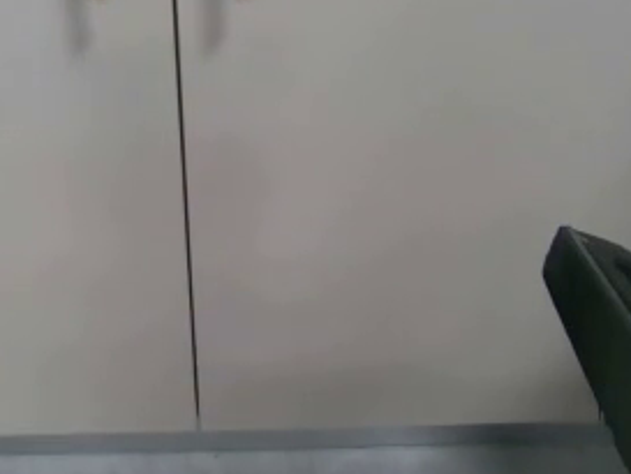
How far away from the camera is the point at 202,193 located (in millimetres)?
515

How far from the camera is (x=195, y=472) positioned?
2.503 ft

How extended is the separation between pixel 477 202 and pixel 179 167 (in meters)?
0.21

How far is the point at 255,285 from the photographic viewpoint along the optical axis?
0.58 metres

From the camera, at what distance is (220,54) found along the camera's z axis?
451 millimetres

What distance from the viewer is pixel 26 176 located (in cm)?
48.6

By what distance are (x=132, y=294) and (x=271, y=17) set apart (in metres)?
0.24

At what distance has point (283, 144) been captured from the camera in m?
0.50

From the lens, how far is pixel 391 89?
48.4 cm

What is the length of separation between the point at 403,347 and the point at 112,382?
25.2cm

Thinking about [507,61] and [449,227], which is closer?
[507,61]

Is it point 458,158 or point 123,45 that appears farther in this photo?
point 458,158

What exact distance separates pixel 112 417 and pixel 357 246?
0.924 feet

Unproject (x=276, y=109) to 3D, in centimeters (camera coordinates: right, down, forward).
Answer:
(-2.6, -8.0, 48.2)

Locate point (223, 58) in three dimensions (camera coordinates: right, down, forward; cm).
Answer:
(-5.6, -10.6, 45.4)

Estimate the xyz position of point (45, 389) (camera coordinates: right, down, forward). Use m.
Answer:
(-0.236, 0.133, 0.626)

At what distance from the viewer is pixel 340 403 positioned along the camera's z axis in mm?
691

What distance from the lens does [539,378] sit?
2.289 ft

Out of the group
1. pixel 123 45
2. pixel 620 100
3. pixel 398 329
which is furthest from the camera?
pixel 398 329

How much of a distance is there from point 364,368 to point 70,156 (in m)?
0.32

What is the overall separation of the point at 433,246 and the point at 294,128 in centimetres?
15.2

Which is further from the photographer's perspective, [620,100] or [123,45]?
[620,100]

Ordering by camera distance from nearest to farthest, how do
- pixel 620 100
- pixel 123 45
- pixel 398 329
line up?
pixel 123 45 → pixel 620 100 → pixel 398 329
